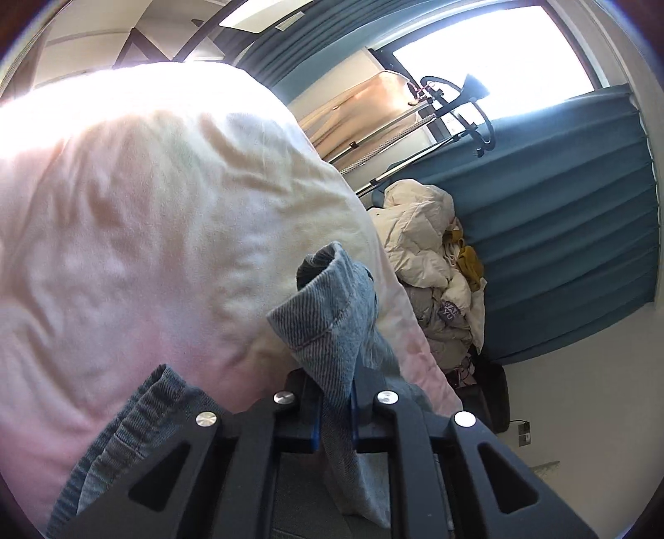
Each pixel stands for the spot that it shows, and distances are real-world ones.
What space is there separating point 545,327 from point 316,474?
6.583 feet

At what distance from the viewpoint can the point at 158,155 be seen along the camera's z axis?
0.456ft

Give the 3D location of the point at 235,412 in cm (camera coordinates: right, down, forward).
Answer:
(-6.6, 8.9, 15.1)

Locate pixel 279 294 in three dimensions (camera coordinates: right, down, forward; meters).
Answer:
(-0.045, 0.010, 0.219)

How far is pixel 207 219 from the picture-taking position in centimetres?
17.6

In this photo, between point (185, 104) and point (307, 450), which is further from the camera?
point (185, 104)

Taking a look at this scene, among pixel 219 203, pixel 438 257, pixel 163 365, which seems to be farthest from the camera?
pixel 438 257

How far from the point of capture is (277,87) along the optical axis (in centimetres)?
103.0

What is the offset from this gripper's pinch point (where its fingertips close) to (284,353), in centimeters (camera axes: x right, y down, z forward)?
(-3.9, 2.3, 7.0)

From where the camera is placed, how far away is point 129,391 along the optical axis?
10.1 centimetres

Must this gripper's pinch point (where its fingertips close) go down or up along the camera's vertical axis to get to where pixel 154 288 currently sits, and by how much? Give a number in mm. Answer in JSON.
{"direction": "up", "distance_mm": 31}

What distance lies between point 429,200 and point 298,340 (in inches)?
38.60

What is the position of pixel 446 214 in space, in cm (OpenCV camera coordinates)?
(53.7, -32.2, 107.0)

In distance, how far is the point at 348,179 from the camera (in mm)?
1131

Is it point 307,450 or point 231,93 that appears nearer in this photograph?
point 307,450

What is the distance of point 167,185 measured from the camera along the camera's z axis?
14.6 centimetres

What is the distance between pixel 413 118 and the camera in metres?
0.879

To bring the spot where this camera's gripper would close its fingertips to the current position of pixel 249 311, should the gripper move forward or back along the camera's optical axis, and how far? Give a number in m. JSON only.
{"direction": "forward", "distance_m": 0.062}

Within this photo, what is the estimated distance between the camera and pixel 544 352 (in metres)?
1.454

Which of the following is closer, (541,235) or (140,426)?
(140,426)

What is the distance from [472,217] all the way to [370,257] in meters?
1.174

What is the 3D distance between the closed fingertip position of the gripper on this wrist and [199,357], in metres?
0.091

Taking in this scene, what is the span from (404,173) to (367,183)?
0.259m

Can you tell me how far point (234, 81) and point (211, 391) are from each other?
0.351m

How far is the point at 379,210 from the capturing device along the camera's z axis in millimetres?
936

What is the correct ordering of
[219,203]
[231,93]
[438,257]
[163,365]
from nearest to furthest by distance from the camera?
[163,365] → [219,203] → [231,93] → [438,257]

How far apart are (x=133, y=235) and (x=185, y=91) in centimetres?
16.6
